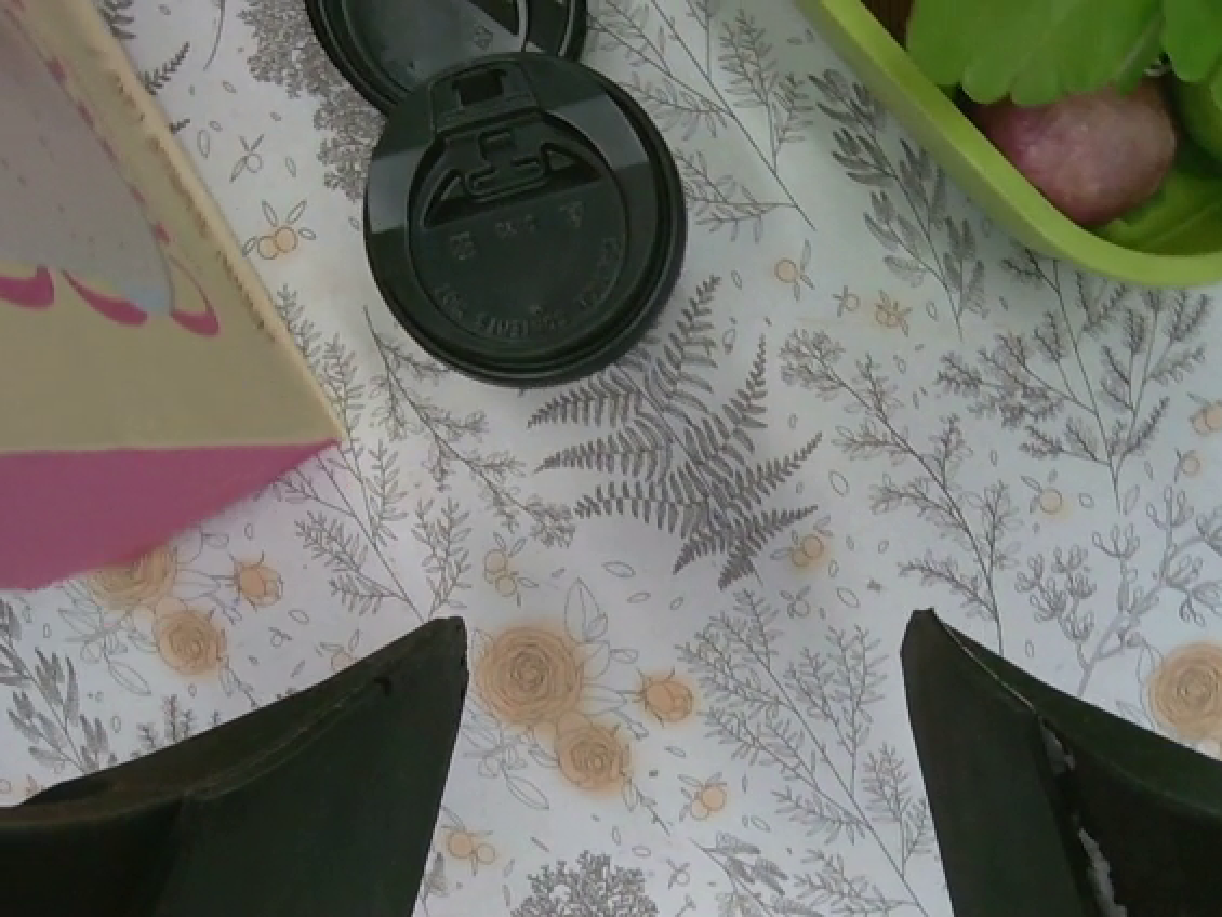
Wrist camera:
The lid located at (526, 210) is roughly 8.6 centimeters across.
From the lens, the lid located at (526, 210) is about 22.7 centimeters away.
